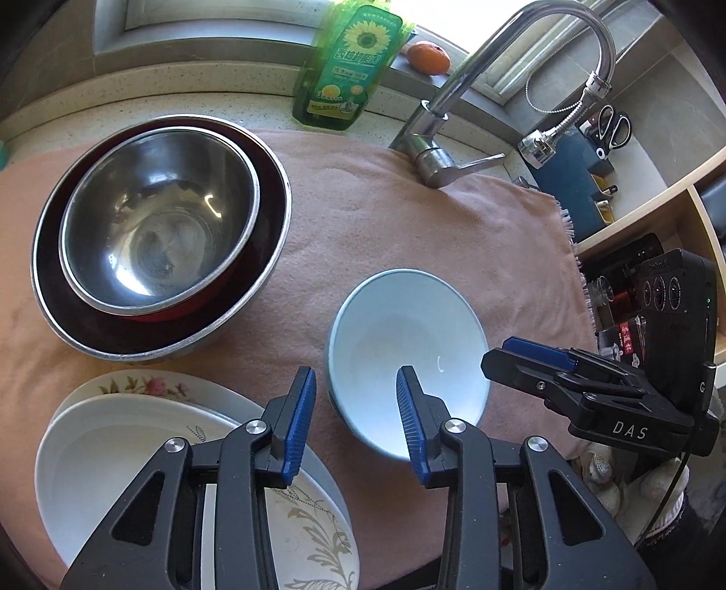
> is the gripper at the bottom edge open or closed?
It's open, with a gap between its two fingers.
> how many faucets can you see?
one
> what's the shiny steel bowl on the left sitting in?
a larger dark red bowl
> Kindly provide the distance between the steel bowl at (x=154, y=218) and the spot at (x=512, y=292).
34.3 cm
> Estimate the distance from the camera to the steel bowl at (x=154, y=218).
12.8 cm
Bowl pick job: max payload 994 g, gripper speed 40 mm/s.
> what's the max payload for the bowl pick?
994 g
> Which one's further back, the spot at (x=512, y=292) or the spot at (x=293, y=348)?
The spot at (x=512, y=292)
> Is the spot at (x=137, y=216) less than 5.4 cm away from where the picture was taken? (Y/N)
N
